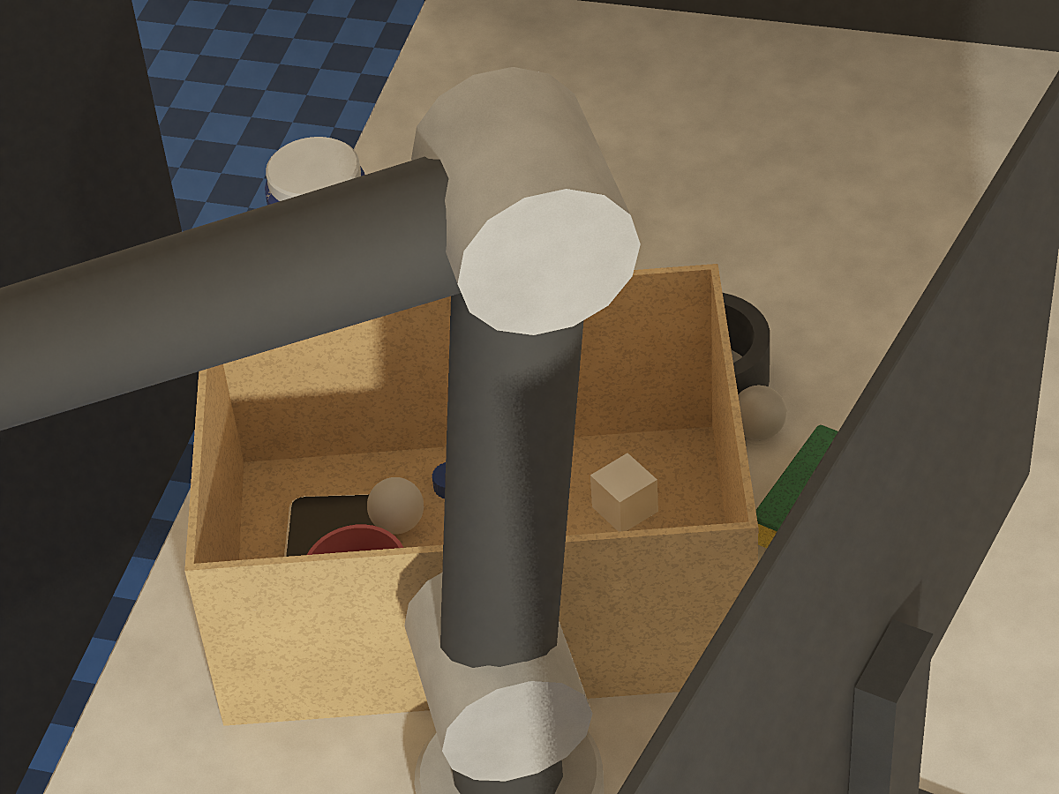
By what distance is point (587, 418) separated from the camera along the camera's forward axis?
1863mm

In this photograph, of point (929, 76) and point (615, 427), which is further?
point (929, 76)

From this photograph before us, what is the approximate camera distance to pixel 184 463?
277.3 centimetres

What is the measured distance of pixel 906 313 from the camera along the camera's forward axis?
1.957 m

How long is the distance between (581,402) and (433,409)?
114 millimetres

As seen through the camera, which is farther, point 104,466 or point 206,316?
point 104,466

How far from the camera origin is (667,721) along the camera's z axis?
41.76 inches

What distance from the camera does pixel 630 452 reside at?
73.33 inches

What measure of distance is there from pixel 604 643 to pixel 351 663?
0.176 metres

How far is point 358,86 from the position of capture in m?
3.252

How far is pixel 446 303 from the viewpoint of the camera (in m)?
1.769

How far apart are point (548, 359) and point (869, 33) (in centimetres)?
101.6

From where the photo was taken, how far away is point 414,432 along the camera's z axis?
1865mm

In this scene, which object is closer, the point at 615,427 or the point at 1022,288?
the point at 1022,288

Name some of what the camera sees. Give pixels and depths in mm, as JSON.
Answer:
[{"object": "ball", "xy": [762, 412], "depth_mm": 1837}]

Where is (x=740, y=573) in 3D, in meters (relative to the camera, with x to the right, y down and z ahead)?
(0.142, 0.119, 1.612)

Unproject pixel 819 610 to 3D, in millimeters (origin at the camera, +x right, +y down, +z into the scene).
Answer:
(148, 109, 1223)

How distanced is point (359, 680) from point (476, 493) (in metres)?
0.338
